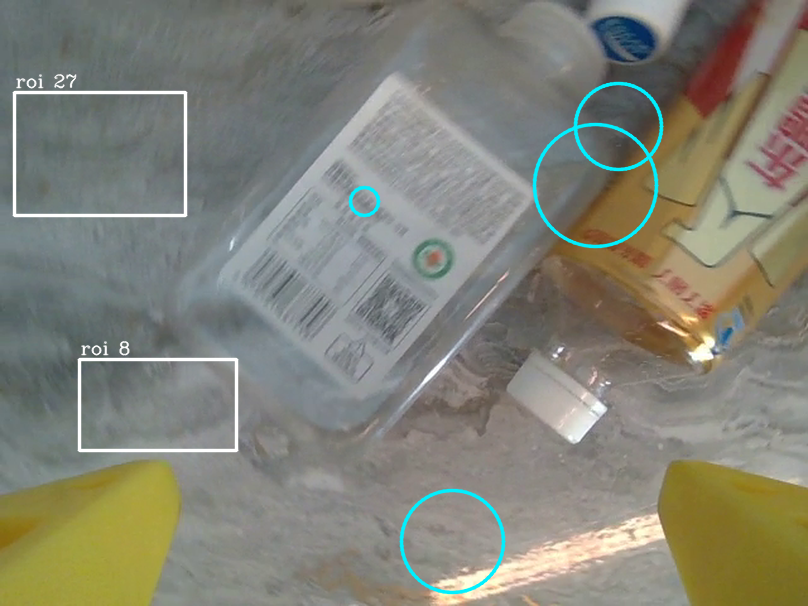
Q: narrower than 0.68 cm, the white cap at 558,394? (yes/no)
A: no
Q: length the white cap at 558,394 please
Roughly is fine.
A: 3 cm
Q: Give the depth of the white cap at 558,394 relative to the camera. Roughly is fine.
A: 16 cm
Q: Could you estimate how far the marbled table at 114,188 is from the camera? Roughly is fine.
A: 21 cm
